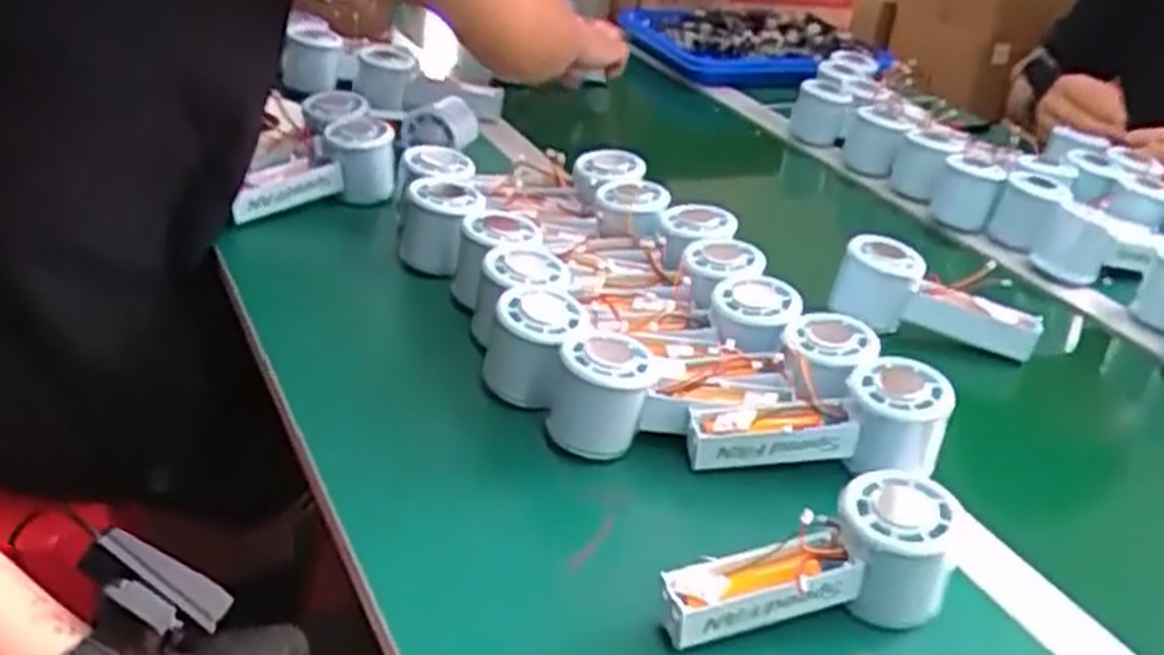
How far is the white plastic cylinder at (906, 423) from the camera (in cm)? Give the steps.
Edges: (899, 356), (900, 470)
Real size ≈ 6.6 cm
Size in pixels = √((900 − 899)² + (470 − 356)²) = 114 px
Focal length ≈ 1020 px
Depth = focal length × real size / size in pixels = 1020 × 6.6 / 114 = 59.1 cm
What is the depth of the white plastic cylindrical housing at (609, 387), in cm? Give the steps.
Edges: (615, 332), (589, 459)
Real size ≈ 7.8 cm
Size in pixels = √((615 − 589)² + (459 − 332)²) = 130 px
Depth = focal length × real size / size in pixels = 1020 × 7.8 / 130 = 61.2 cm
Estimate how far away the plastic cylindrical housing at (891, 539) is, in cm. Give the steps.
Edges: (898, 469), (898, 630)
Real size ≈ 8.1 cm
Size in pixels = 630 − 469 = 161 px
Depth = focal length × real size / size in pixels = 1020 × 8.1 / 161 = 51.3 cm
